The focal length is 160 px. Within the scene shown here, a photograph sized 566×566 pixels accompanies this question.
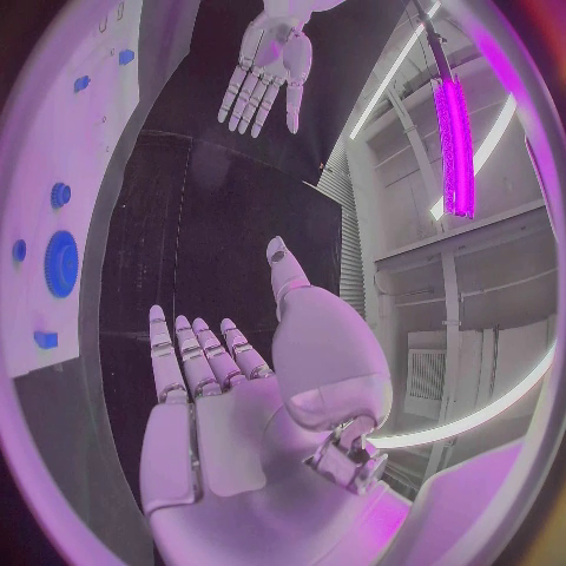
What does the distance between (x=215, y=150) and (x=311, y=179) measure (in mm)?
665

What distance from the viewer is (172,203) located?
2.054 ft

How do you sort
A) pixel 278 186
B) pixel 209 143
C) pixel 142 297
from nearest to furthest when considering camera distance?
pixel 142 297 → pixel 209 143 → pixel 278 186

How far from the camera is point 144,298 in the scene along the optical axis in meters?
0.576

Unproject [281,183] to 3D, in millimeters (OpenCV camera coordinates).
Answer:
(17, -490, 906)

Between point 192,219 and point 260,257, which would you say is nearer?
point 192,219

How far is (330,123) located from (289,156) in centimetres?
40.4

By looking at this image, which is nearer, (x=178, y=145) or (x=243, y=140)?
(x=178, y=145)

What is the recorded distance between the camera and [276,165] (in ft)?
2.899

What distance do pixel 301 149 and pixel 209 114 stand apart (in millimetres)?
589

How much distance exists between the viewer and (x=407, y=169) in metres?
1.763

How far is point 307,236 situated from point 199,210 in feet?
2.147

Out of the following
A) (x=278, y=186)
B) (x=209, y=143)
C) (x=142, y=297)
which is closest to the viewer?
(x=142, y=297)

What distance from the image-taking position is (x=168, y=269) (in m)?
0.638

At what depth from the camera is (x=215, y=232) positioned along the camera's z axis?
2.408 feet

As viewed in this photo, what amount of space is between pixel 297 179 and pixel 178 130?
2.480ft

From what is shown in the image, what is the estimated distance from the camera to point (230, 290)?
0.780 m

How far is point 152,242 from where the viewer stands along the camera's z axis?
1.926 feet

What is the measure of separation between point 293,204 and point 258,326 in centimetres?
62.4

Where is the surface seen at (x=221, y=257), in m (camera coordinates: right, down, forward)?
(-0.283, -0.100, 0.753)

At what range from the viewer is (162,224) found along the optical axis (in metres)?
0.607

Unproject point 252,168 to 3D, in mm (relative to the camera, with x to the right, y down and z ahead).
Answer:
(-145, -524, 810)
